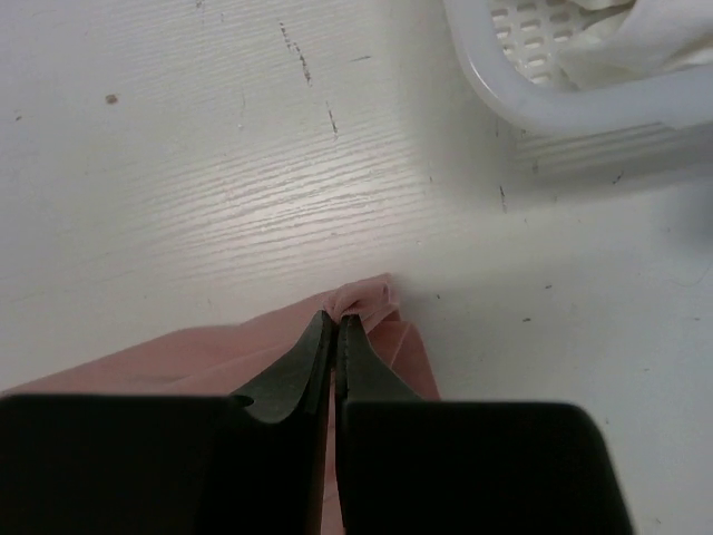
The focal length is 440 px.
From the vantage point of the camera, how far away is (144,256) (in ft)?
0.815

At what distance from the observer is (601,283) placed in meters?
0.242

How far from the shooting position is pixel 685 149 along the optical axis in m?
0.238

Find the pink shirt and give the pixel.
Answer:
(373, 299)

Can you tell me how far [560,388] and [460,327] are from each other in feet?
0.220

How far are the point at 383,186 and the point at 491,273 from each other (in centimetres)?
7.7

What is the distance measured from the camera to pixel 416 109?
9.47 inches

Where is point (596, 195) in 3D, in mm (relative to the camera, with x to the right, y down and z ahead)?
(133, -44, 240)

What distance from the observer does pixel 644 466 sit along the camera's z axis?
246 millimetres

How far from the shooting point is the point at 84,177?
0.247 metres

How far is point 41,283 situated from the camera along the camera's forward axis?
251mm

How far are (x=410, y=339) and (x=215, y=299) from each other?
113 millimetres

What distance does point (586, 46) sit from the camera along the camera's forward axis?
193mm

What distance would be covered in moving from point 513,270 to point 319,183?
0.389 feet

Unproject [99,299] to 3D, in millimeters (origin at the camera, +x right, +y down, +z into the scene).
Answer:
(-149, 14, 250)
